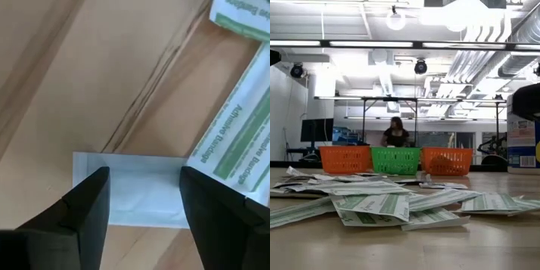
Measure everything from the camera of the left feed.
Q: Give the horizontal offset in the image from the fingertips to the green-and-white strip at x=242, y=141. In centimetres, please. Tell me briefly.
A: Probably 4.5 cm right.
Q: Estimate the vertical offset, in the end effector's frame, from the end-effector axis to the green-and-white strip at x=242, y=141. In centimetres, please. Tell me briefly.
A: 1.1 cm up relative to the gripper axis.
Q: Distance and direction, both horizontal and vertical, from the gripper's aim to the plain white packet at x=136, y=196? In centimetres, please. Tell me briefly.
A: 0.5 cm left and 1.1 cm down, then it's aligned.
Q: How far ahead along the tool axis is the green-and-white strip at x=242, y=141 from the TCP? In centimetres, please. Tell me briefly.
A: Still 1.2 cm.
